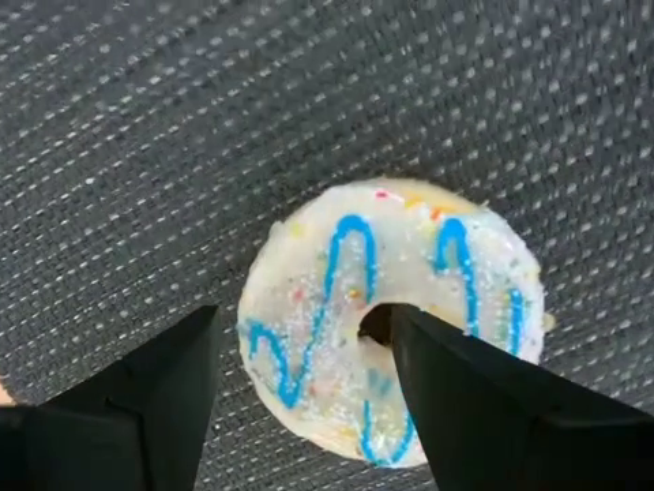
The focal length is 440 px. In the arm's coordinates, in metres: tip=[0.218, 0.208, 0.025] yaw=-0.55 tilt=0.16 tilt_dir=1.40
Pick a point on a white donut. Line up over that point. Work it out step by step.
White donut: at (388, 240)
Where the gripper would land: (309, 318)
Error right in the image ~ 0.020 m
Error up in the image ~ 0.021 m
Image right, in the arm's axes = (cos(yaw), sin(yaw)) = (cos(-0.55), sin(-0.55)) = (0.853, -0.523)
Image up, in the arm's axes = (-sin(yaw), cos(yaw)) = (0.523, 0.853)
Move = error right * image right + error up * image up = 0.020 * (0.853, -0.523) + 0.021 * (0.523, 0.853) = (0.028, 0.007) m
Target = tip + move = (0.218, 0.208) + (0.028, 0.007) = (0.246, 0.215) m
Length of the move = sqrt(0.028**2 + 0.007**2) = 0.029 m
Lined up before the move (within 0.02 m)? 0.029 >= 0.02, so no
